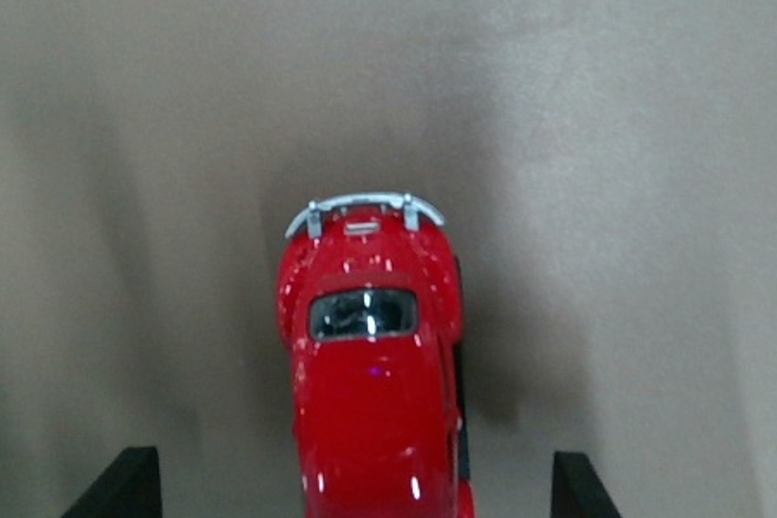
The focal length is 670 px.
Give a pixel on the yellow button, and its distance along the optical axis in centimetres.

I can't see the yellow button here.

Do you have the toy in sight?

yes

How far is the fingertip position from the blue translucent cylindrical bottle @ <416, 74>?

I can't answer that: there isn't a blue translucent cylindrical bottle in the photo.

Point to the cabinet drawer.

This photo doesn't show any cabinet drawer.

